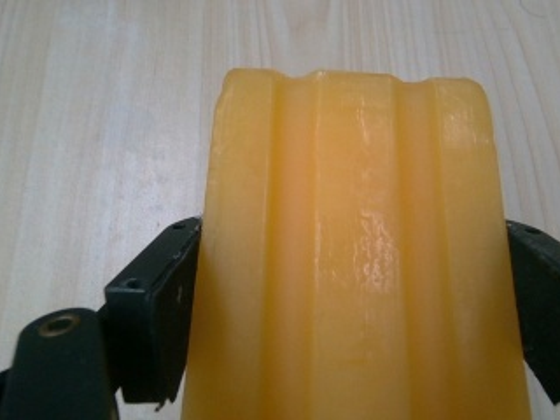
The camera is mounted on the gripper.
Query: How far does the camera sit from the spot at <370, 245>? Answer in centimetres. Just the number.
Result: 7.8
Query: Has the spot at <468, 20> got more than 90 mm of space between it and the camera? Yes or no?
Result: Yes.
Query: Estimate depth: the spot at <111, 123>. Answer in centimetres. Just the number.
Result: 20.1
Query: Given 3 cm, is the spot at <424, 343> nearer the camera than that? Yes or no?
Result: No.
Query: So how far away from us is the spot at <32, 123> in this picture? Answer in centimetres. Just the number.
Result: 20.3
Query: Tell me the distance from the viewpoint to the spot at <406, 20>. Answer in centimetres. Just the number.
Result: 21.1
